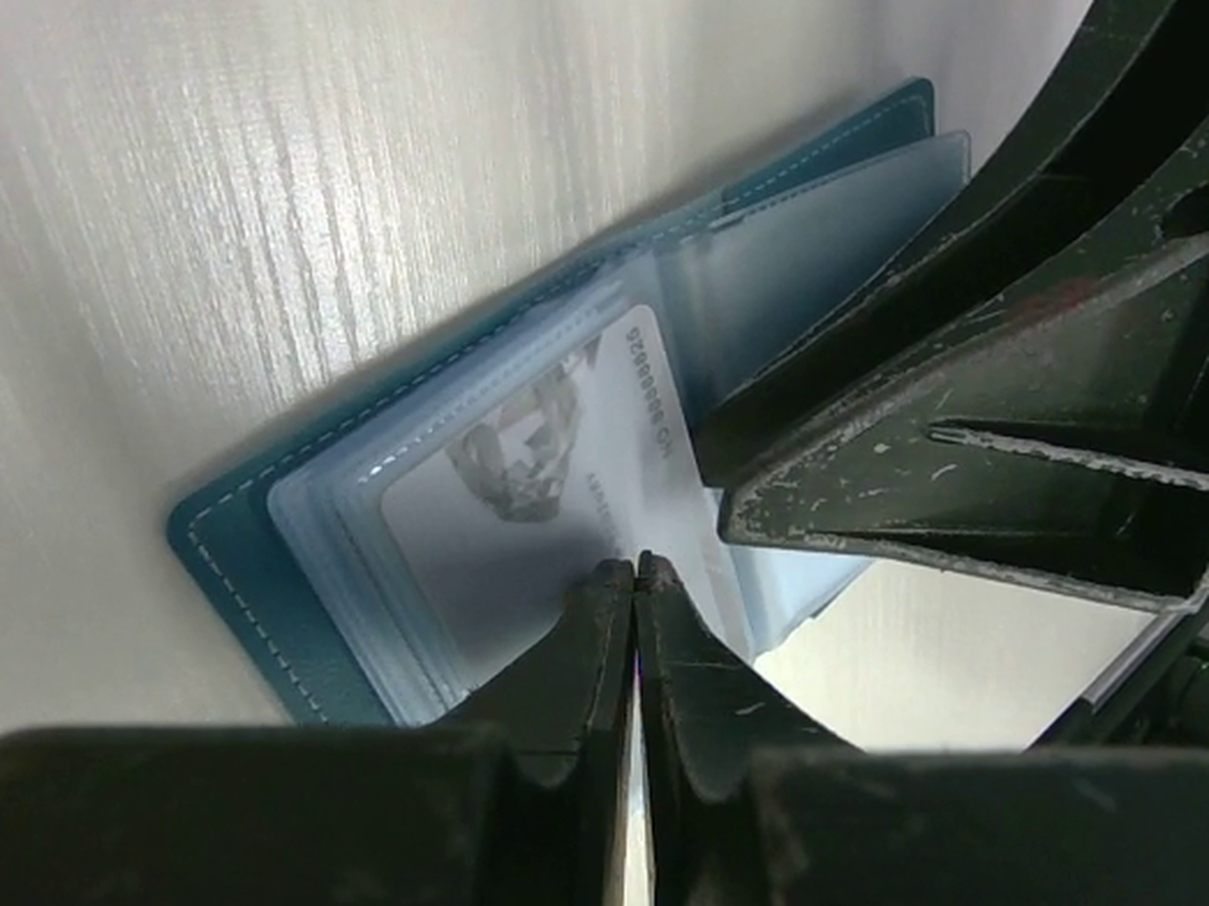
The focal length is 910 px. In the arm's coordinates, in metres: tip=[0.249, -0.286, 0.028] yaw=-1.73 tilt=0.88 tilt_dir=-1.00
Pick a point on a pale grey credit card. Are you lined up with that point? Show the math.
Pale grey credit card: at (523, 486)
Spot straight below the gripper: (569, 548)
Gap right in the image ≈ -0.016 m
Gap up in the image ≈ 0.019 m
Image right, in the arm's axes = (cos(yaw), sin(yaw)) = (cos(-1.73), sin(-1.73)) = (-0.159, -0.987)
Image up, in the arm's axes = (-sin(yaw), cos(yaw)) = (0.987, -0.159)
Move = gap right × image right + gap up × image up = -0.016 × (-0.159, -0.987) + 0.019 × (0.987, -0.159) = (0.021, 0.013) m
New position = tip + move = (0.249, -0.286) + (0.021, 0.013) = (0.270, -0.273) m
Distance to move = √(0.021² + 0.013²) = 0.025 m
Lined up (within 0.02 m)? 0.025 ≥ 0.02, so no
